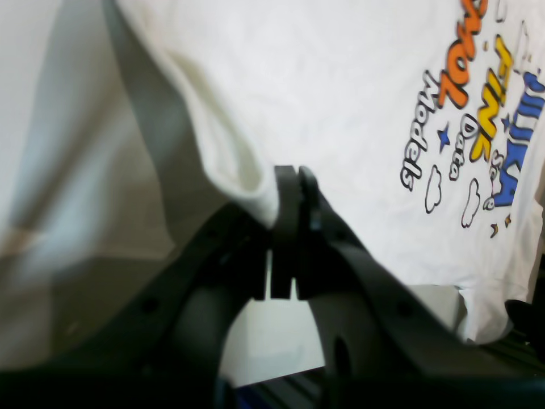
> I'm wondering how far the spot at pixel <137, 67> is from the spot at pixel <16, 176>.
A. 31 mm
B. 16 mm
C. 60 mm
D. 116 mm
C
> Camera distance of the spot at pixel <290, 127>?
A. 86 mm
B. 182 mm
B
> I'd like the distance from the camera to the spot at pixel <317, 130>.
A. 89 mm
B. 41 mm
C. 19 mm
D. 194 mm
D
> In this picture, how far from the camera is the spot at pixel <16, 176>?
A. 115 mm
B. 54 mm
A
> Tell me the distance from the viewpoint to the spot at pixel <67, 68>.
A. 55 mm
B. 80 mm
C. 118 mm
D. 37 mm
C
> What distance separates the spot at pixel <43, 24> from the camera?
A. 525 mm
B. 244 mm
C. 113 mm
C
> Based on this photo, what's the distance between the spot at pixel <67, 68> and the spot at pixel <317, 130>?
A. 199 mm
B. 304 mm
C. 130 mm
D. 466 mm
C
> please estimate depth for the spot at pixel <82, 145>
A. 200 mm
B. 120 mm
B
